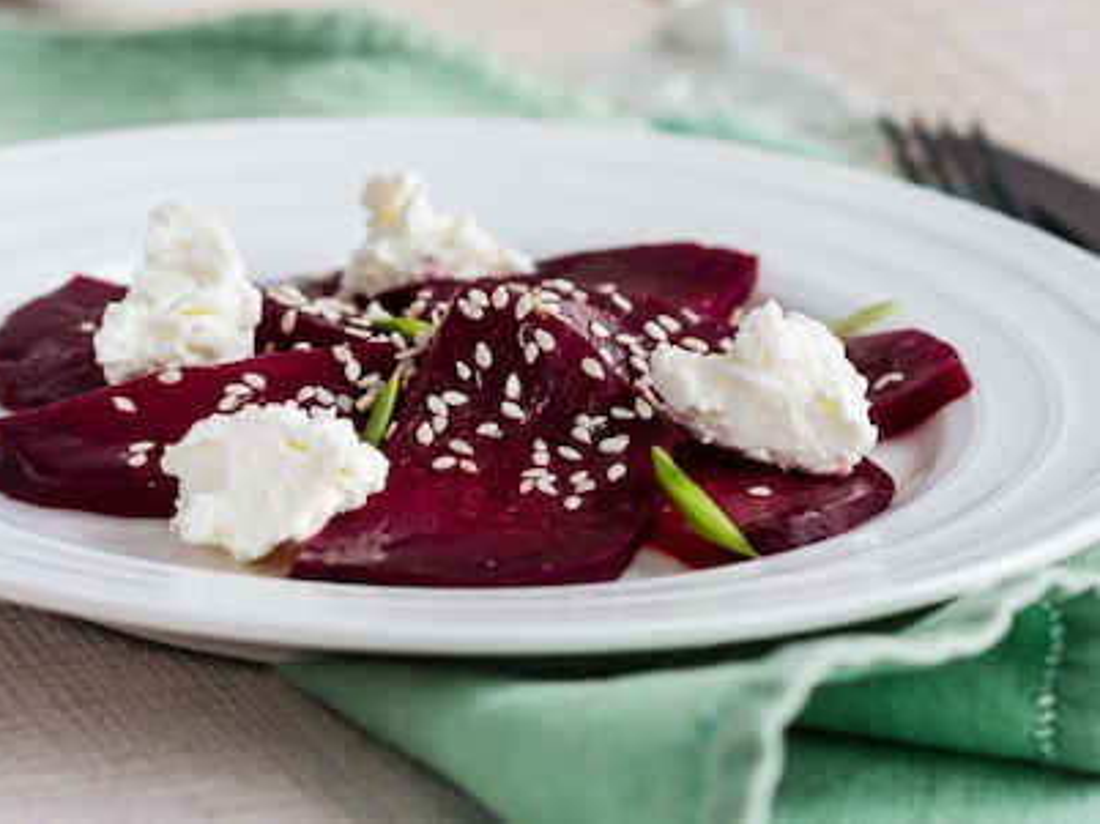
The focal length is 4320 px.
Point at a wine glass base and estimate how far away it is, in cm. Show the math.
Position in the image: (737, 88)
Opposite edges: (567, 69), (879, 127)
Size in pixels = √((879 − 567)² + (127 − 69)²) = 317 px
Real size ≈ 6.6 cm
Depth = focal length × real size / size in pixels = 4320 × 6.6 / 317 = 89.9 cm
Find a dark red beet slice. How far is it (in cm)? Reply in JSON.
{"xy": [151, 420], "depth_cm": 65.0}
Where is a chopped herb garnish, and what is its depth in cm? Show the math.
Position in the image: (699, 505)
Opposite edges: (652, 447), (742, 554)
Size in pixels = √((742 − 652)² + (554 − 447)²) = 140 px
Real size ≈ 2.0 cm
Depth = focal length × real size / size in pixels = 4320 × 2.0 / 140 = 61.7 cm
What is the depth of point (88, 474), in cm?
64.6
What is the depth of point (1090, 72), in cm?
92.3
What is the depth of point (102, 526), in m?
0.646
